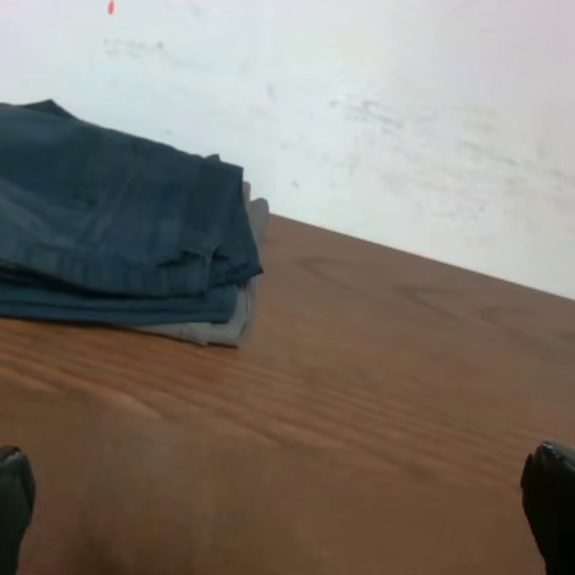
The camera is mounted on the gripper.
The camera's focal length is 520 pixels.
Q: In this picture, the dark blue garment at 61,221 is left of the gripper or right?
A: Left.
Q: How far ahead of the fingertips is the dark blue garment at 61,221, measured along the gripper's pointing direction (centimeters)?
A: 29.2cm.
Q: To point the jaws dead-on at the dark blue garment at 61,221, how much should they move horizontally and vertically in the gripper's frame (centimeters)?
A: Left by 16.1cm, down by 5.1cm.
